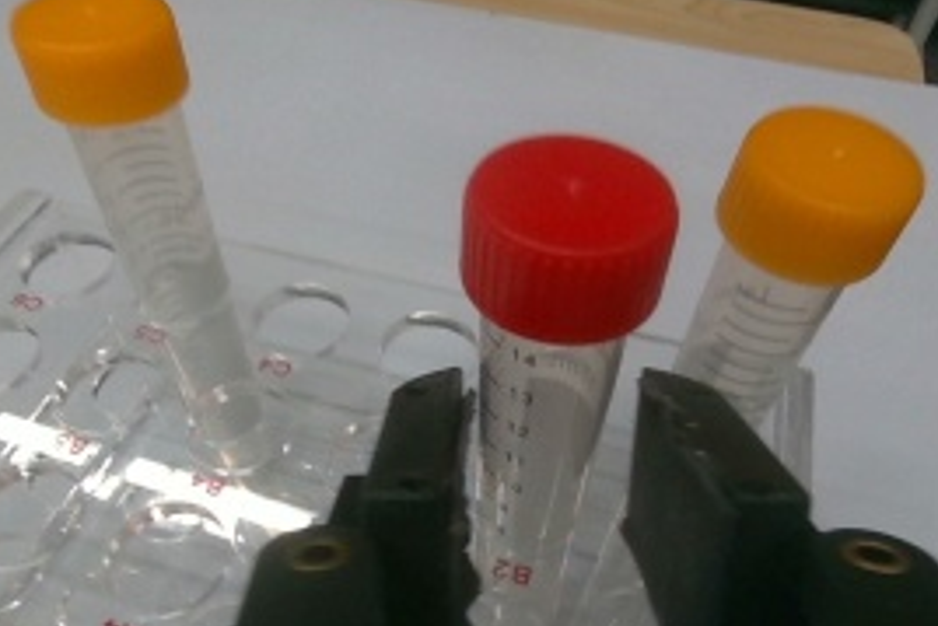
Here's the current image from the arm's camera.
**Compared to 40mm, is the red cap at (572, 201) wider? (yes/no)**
No

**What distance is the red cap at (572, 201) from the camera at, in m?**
Its depth is about 0.062m.

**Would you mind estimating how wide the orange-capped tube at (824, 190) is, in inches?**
It's about 0.7in across.

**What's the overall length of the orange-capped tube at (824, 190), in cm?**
I'd say 3.6cm.

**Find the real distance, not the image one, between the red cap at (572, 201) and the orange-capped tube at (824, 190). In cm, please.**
Somewhere around 3.6cm.

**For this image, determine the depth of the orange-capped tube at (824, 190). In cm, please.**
That's 8.1cm.

